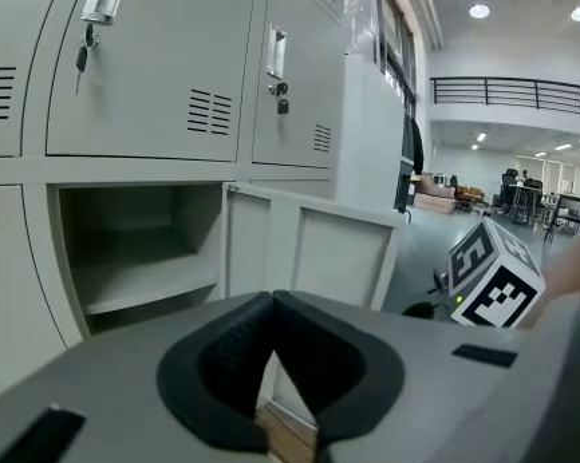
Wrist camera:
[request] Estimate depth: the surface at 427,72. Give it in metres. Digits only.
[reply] 3.959
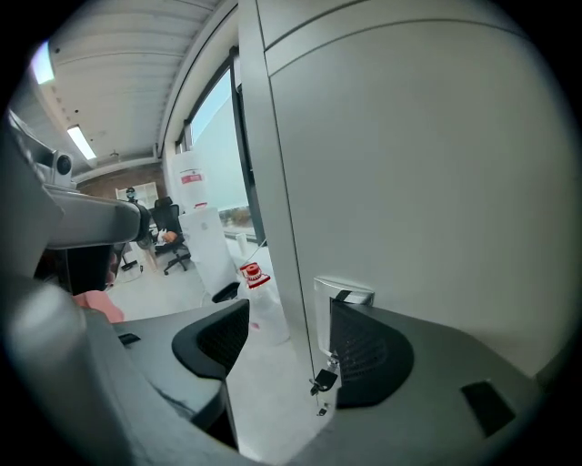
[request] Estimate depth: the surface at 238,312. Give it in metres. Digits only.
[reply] 0.069
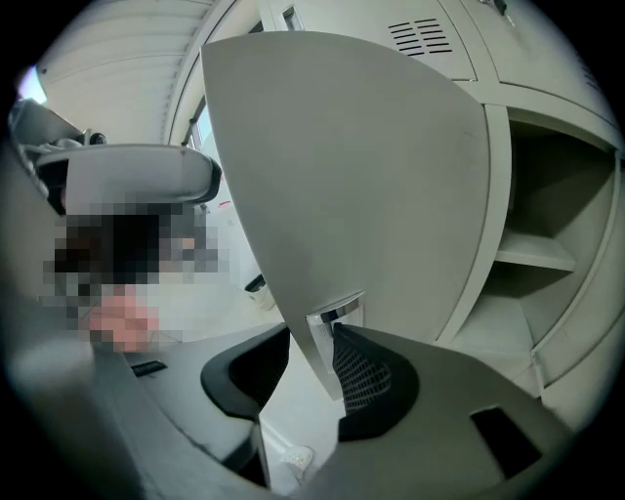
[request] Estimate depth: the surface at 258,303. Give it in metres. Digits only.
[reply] 1.074
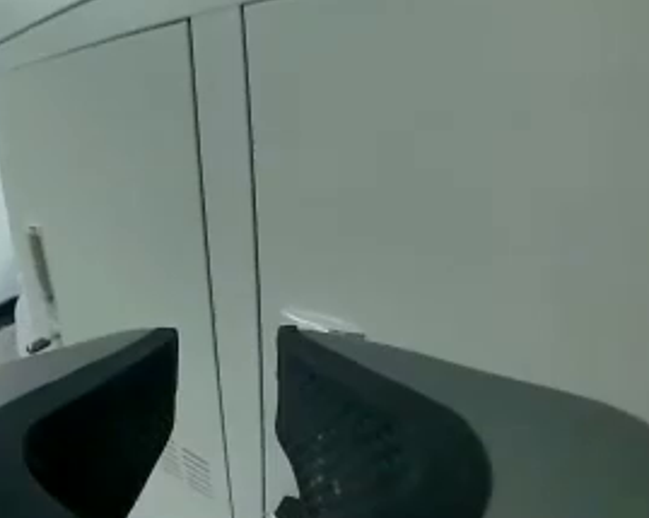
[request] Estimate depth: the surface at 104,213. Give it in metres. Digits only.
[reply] 0.215
